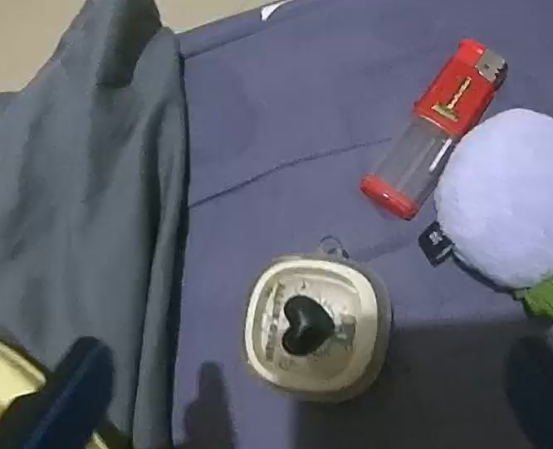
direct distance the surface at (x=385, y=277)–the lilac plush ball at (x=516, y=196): 6 cm.
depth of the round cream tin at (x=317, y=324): 15 cm.
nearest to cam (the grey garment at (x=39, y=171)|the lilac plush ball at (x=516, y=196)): The lilac plush ball.
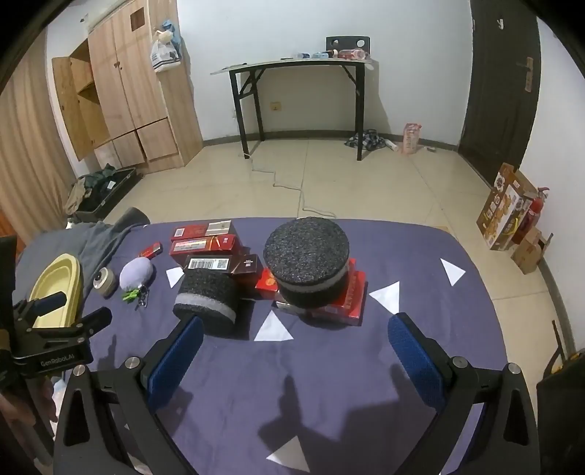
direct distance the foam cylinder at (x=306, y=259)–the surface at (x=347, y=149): 168 cm.
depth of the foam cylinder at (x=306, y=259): 17 cm.
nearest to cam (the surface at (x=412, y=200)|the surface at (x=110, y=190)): The surface at (x=412, y=200).
